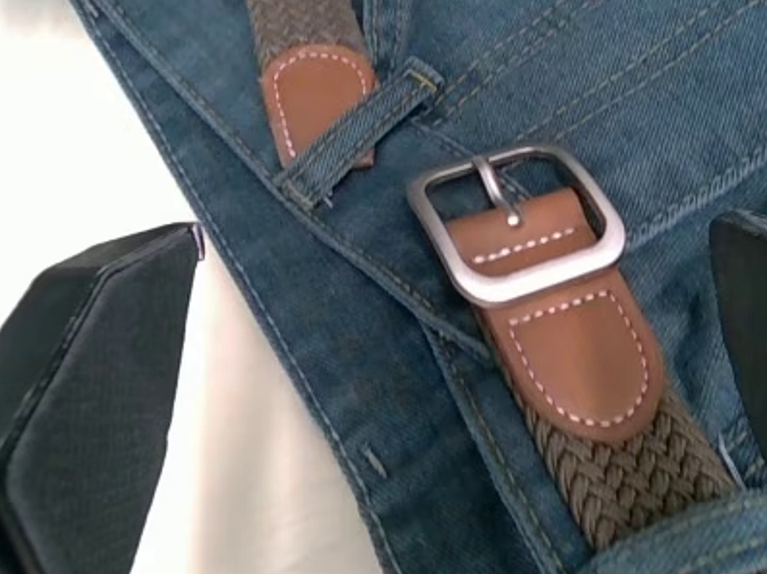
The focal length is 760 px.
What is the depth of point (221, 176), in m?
0.207
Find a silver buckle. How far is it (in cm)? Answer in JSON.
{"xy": [482, 290], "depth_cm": 15.5}
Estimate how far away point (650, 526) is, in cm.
13.4
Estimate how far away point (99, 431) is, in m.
0.070
